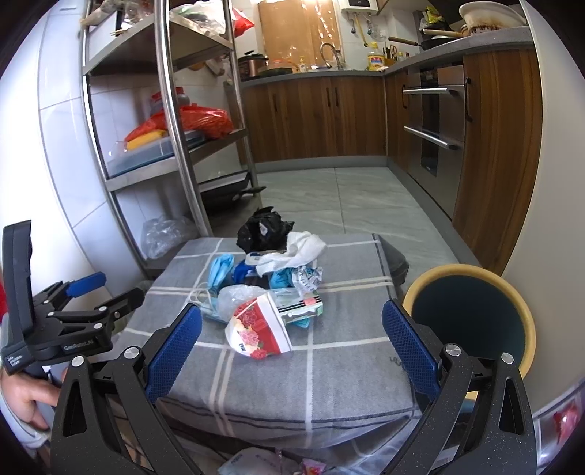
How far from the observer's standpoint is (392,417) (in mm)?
192

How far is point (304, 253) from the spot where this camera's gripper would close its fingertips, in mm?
204

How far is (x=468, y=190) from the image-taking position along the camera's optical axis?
57.7 centimetres

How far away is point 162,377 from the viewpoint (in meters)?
0.065

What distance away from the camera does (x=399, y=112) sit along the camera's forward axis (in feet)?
3.702

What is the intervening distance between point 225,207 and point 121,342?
0.773 metres

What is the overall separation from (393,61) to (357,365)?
216.9 centimetres

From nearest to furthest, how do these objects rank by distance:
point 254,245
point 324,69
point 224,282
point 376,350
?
point 376,350, point 224,282, point 254,245, point 324,69

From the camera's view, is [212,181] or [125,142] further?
[212,181]

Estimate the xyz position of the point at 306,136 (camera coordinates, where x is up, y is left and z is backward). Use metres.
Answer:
(0.804, -0.105, -1.596)

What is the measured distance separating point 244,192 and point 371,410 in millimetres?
886

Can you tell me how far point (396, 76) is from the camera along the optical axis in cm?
99.8

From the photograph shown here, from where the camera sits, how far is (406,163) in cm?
118.7

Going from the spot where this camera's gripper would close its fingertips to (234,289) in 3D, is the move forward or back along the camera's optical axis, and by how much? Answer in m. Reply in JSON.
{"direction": "forward", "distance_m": 0.178}

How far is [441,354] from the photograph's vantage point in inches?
2.50

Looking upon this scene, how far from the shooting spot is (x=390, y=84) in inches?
44.87

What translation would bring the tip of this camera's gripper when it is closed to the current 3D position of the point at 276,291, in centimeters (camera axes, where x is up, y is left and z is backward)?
(-4.0, 2.7, -21.0)

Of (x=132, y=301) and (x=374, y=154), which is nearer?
(x=132, y=301)

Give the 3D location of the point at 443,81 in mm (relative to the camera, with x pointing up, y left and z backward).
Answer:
(609, -571, -546)

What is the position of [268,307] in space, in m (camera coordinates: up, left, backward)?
(-0.083, 0.031, -0.274)

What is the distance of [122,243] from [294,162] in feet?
4.618

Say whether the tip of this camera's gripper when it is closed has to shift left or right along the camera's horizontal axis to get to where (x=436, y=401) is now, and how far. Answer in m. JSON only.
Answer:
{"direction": "right", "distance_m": 0.041}

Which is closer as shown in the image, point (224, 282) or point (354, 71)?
point (224, 282)

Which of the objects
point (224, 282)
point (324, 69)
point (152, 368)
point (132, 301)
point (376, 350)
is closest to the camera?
point (152, 368)

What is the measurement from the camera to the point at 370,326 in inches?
12.21

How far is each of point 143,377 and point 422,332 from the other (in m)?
0.110

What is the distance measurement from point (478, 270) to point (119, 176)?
36.26 inches
